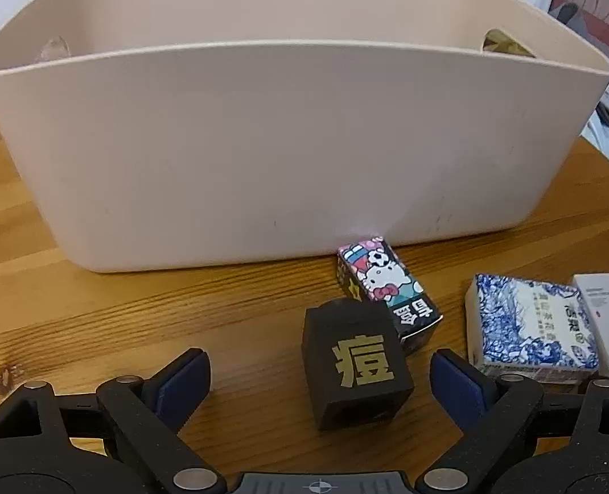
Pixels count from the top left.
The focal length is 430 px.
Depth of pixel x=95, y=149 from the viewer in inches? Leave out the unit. 5.2
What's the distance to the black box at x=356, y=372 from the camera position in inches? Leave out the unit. 5.6
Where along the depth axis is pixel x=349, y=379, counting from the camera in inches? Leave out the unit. 5.5
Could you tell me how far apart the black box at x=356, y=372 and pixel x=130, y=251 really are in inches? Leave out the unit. 4.4
